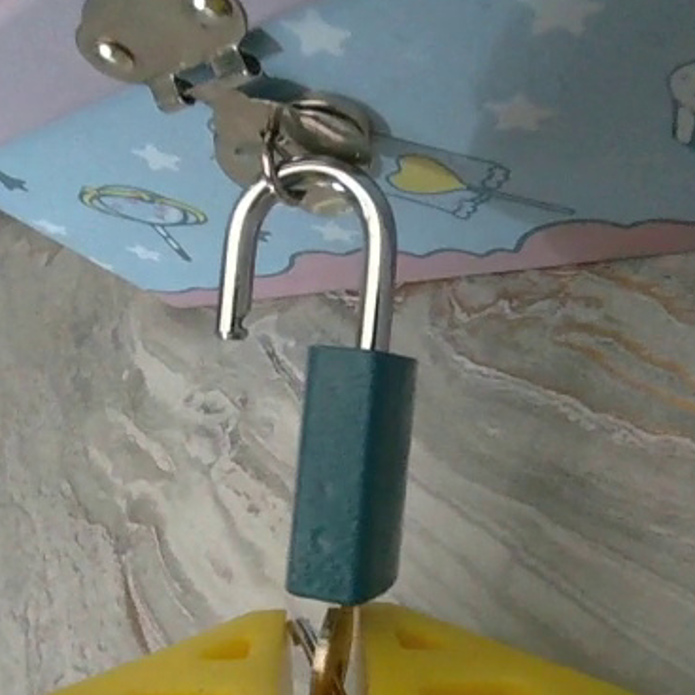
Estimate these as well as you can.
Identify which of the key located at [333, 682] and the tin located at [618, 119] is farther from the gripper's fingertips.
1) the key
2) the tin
2
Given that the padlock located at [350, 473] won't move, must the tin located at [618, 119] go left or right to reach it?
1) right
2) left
2
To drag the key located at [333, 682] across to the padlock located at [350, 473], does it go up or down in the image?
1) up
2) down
1
